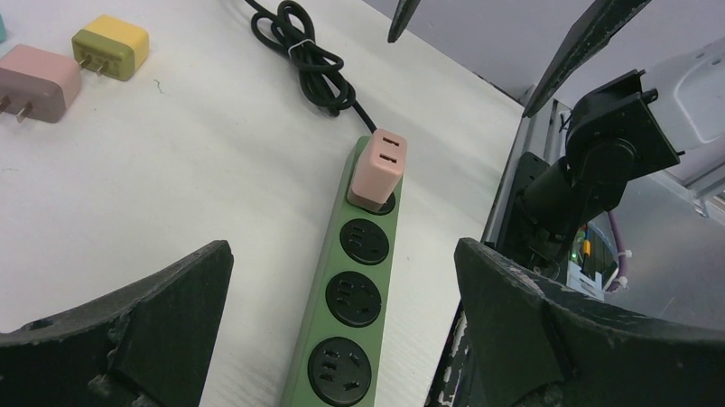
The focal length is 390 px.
Query: If the photo were a map with north at the top, would the green power strip be north of the pink plug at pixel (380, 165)?
Result: no
Query: Reading the picture as a north-up map, is the pink plug further south than the green power strip?
Result: no
